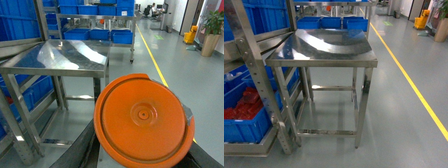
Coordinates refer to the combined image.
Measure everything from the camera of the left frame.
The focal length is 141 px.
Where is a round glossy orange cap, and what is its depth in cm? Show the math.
Position in the image: (144, 120)
Edge pixels: (103, 89), (181, 160)
Span in pixels = √((181 - 103)² + (160 - 89)²) = 105 px
True span ≈ 4.7 cm
Depth = focal length · true span / span in pixels = 141 · 4.7 / 105 = 6.3 cm
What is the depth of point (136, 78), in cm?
6.9
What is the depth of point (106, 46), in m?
1.039
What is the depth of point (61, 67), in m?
0.701
